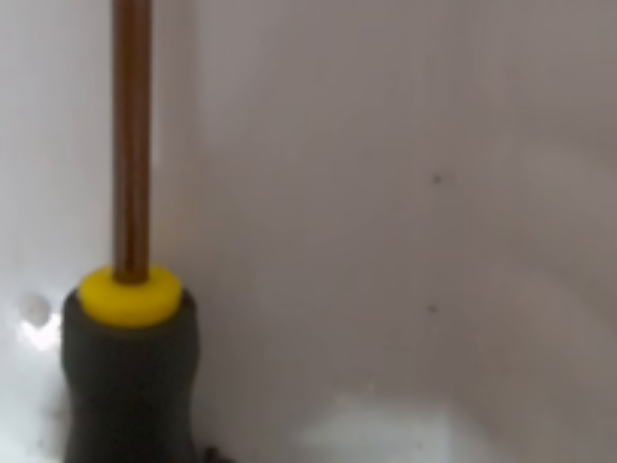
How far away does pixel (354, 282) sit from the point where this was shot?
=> About 8.6 cm
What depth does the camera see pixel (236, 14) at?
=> About 6.8 cm
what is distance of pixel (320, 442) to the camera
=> About 9.8 cm
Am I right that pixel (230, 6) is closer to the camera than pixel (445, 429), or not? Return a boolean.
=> True
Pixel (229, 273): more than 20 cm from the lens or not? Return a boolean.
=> False
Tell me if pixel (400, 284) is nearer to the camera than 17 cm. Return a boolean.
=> True
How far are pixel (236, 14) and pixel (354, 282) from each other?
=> About 3.9 cm
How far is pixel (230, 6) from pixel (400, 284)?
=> About 4.2 cm
